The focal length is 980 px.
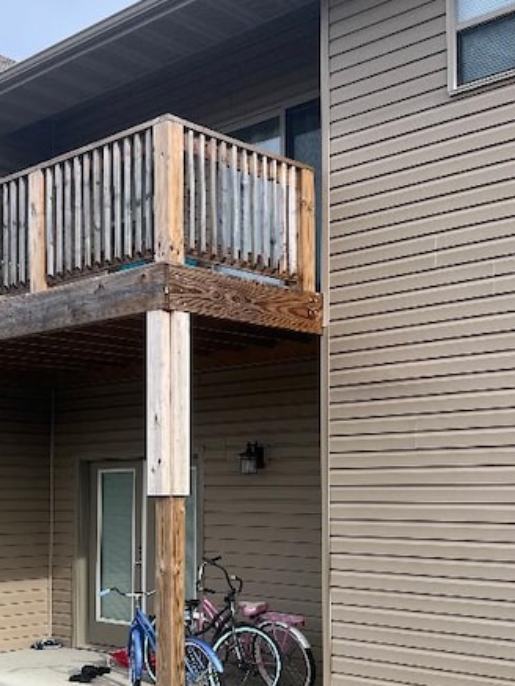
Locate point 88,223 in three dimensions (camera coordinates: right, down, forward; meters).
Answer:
(-1.15, -0.81, 6.75)

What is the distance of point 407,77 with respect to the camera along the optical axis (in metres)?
6.97

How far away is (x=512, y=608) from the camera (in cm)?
592

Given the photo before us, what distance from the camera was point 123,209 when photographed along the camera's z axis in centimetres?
651

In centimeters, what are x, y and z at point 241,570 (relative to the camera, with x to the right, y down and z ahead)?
(-14, 198, 838)

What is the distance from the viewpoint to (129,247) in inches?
252

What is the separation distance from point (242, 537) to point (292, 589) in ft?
2.32

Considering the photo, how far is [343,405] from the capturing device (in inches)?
277

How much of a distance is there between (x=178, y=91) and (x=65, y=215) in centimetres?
297

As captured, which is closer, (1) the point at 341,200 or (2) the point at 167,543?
(2) the point at 167,543

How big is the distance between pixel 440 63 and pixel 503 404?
2319 mm

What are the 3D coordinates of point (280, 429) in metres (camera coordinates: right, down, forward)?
(0.19, 0.73, 8.30)

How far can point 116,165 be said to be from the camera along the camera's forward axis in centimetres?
658

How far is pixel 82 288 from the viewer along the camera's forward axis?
6.60m

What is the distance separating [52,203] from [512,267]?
3201 mm

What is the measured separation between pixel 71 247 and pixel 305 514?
2893 millimetres

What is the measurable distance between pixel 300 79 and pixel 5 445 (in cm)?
472

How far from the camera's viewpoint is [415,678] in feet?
20.7

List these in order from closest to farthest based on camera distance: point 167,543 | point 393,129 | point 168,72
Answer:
point 167,543, point 393,129, point 168,72

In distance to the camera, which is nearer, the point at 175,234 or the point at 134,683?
the point at 175,234

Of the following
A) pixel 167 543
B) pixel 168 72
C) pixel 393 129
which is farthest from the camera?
pixel 168 72

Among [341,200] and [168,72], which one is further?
[168,72]

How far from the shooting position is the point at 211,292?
20.6 feet
